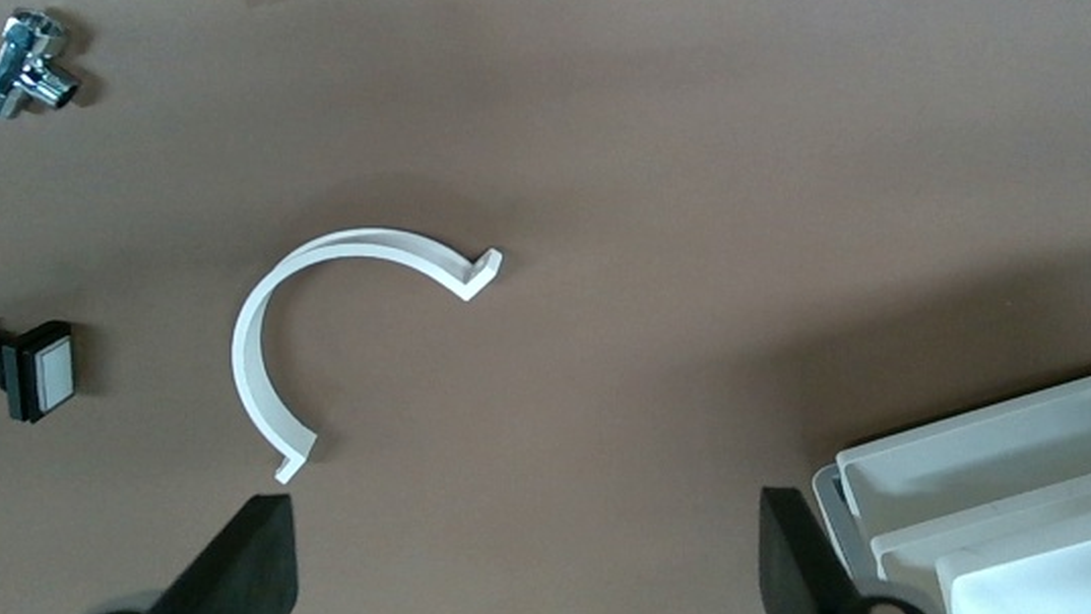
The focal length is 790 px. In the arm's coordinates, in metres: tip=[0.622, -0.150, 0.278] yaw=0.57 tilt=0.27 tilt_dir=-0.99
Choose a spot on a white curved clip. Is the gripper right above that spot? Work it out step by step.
White curved clip: pixel (252, 344)
Where the gripper would land: (559, 139)
Offset right in the picture: about -0.183 m
Offset up in the picture: about -0.118 m
Picture right, in the arm's axes = (cos(yaw), sin(yaw)) = (cos(0.57), sin(0.57)) = (0.842, 0.540)
Picture up, in the arm's axes = (-sin(yaw), cos(yaw)) = (-0.540, 0.842)
Move = offset right * picture right + offset up * picture up = -0.183 * (0.842, 0.540) + (-0.118) * (-0.540, 0.842) = (-0.090, -0.198) m
Goal = tip + move = (0.622, -0.150) + (-0.090, -0.198) = (0.532, -0.348) m
Length of the move = sqrt((-0.090)^2 + (-0.198)^2) = 0.217 m
Lined up (within 0.02 m)? 0.217 >= 0.02, so no
